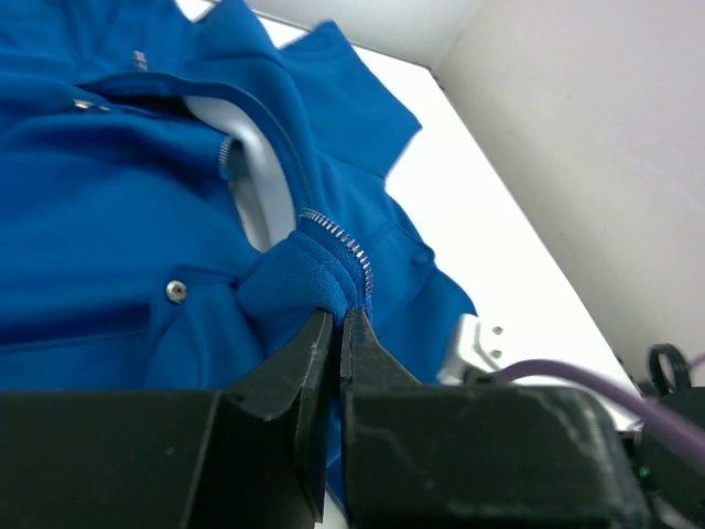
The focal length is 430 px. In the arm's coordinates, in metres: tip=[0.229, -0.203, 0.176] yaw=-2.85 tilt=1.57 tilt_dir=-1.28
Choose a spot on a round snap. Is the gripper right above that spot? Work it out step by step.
Round snap: pixel (420, 259)
Where the gripper would land: (207, 443)
Gap right in the image ≈ 0.165 m
Gap up in the image ≈ 0.199 m
Image right, in the arm's axes = (cos(yaw), sin(yaw)) = (cos(-2.85), sin(-2.85)) = (-0.958, -0.287)
Image up, in the arm's axes = (-sin(yaw), cos(yaw)) = (0.287, -0.958)
Move = gap right × image right + gap up × image up = 0.165 × (-0.958, -0.287) + 0.199 × (0.287, -0.958) = (-0.101, -0.238) m
Goal = tip + move = (0.229, -0.203) + (-0.101, -0.238) = (0.128, -0.441) m
Length of the move = √((-0.101)² + (-0.238)²) = 0.259 m
Lined up (within 0.02 m)? 0.259 ≥ 0.02, so no
